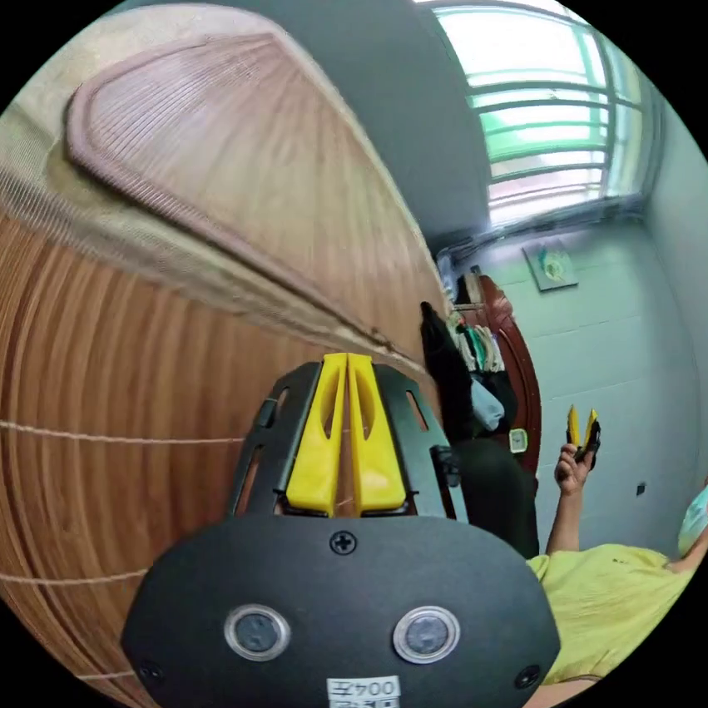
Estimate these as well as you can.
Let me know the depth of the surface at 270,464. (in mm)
66 millimetres or so.
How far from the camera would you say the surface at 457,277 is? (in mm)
About 2165 millimetres.
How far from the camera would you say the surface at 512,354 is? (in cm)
Approximately 178.7 centimetres.
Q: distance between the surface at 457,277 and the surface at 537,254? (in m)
Around 0.904 metres, point to point.
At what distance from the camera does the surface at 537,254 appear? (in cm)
Looks like 179.8 centimetres.
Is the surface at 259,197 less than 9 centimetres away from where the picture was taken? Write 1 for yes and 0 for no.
0
